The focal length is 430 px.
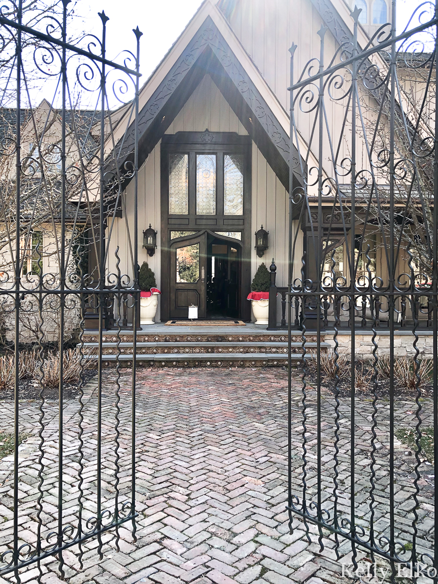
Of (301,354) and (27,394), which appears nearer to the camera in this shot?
(27,394)

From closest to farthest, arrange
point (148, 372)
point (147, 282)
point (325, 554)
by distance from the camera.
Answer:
1. point (325, 554)
2. point (148, 372)
3. point (147, 282)

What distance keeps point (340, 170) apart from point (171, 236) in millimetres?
5149

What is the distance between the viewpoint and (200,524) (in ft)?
11.6

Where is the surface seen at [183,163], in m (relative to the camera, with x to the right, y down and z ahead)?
(-1.07, -3.84, 12.99)

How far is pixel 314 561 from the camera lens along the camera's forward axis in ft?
10.0

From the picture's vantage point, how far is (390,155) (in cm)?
286

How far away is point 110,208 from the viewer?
11.8 meters

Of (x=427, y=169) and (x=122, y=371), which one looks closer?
(x=427, y=169)

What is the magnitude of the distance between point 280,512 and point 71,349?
770 cm

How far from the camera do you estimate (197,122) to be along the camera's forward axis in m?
13.0

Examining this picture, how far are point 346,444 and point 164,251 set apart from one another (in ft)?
28.9

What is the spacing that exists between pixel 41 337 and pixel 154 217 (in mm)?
4651

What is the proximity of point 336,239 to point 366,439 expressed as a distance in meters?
6.29

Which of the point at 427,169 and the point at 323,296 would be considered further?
the point at 427,169

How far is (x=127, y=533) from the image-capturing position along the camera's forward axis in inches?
135

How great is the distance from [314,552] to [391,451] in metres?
1.02

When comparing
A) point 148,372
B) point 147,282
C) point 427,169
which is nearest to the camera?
point 427,169

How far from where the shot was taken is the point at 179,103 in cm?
1197

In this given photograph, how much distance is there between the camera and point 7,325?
10969 millimetres

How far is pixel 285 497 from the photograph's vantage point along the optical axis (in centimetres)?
403

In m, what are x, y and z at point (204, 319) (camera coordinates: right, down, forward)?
(-0.44, 0.80, 12.92)

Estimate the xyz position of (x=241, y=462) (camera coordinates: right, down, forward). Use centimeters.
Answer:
(24, 186, 475)
